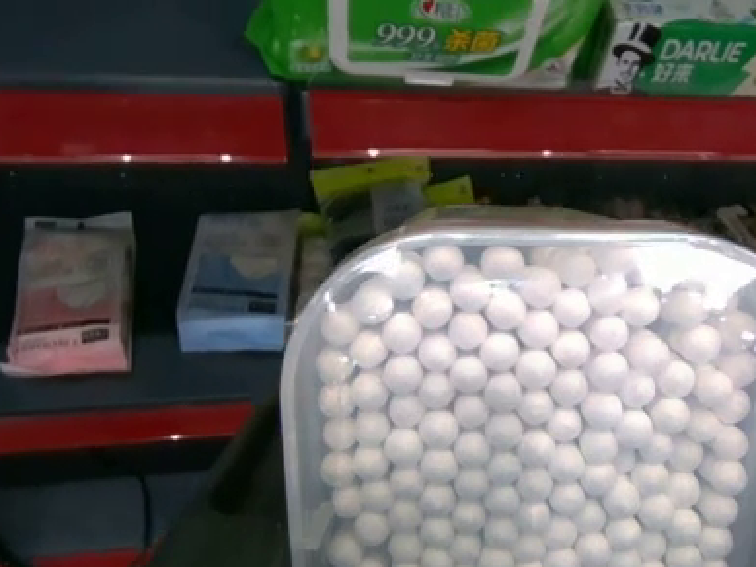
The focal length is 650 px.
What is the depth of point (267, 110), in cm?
39.6
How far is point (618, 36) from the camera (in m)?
0.392
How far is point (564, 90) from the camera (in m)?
0.417
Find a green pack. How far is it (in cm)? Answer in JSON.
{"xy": [433, 41], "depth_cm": 36.1}
